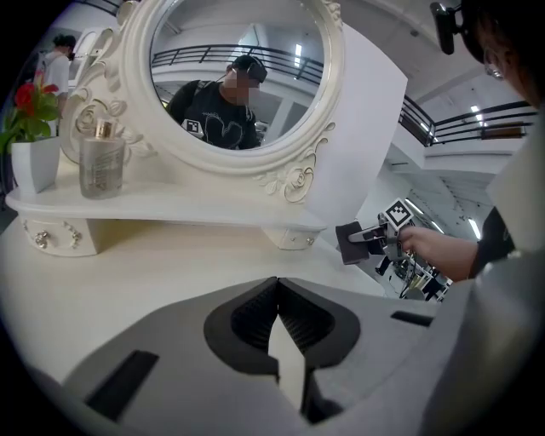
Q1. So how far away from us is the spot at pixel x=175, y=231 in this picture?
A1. approximately 23.7 cm

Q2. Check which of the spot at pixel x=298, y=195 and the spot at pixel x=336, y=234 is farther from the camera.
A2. the spot at pixel x=298, y=195

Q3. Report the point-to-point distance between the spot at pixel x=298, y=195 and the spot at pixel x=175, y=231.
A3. approximately 37.5 cm

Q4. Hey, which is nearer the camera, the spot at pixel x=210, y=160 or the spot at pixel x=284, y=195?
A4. the spot at pixel x=210, y=160

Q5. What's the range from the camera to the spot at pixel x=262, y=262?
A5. approximately 27.8 cm

